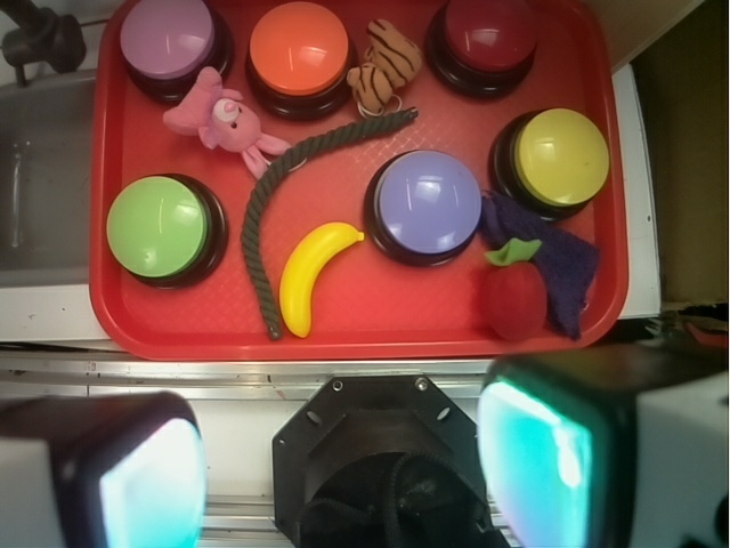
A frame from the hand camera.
Q: Where along the depth axis is the red tray at (341,330), counting from the camera (inches)? Answer "None" if you can't see it.
A: 11.4 inches
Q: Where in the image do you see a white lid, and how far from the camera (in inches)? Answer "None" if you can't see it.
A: None
Q: How far away from the viewer does the pink button at (172,35) sit (inches)? Answer "None" if you can't see it.
A: 10.2 inches
Q: Tell me how far it is between the surface at (357,442) and the surface at (92,215). Report lengths in inches.
A: 9.7 inches
Q: What depth would a depth sensor at the camera report for the light green button (inches)? Answer "None" if you can't see it.
A: 9.9 inches
Q: Give a pixel on the red plush strawberry, and its distance along the optical axis in inches. Answer "None" if you can't see it.
A: (513,300), 10.0 inches
